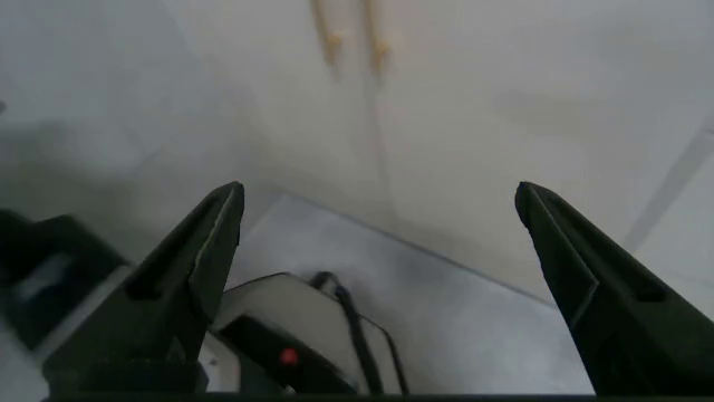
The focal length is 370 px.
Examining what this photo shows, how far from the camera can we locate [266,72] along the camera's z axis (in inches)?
26.02

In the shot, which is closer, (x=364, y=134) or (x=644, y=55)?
(x=644, y=55)

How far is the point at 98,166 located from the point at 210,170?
0.237 meters

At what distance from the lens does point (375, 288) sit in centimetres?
87.9

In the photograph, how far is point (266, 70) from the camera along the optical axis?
0.658 m

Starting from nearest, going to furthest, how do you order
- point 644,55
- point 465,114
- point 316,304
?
point 644,55 < point 465,114 < point 316,304

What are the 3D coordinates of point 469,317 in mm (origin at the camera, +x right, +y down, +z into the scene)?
(238, 249, 780)

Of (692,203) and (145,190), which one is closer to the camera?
(692,203)

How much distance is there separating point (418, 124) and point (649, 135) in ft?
0.892

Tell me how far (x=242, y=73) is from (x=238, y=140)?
0.239 meters

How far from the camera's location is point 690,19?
28.7cm

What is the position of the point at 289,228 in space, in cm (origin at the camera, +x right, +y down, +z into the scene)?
(-19.4, 7.9, 104.5)

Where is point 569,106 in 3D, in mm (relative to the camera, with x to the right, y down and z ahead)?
(227, -101, 390)

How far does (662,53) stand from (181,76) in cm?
76.9

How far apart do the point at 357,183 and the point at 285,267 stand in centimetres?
35.2

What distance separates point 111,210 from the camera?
0.737 m

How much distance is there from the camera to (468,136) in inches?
19.79

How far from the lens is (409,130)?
1.839ft

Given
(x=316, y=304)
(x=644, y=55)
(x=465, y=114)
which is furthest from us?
(x=316, y=304)

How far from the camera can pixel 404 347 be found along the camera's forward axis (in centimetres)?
78.7

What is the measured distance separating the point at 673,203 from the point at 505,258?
28.7 centimetres

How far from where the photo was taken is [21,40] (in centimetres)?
53.7
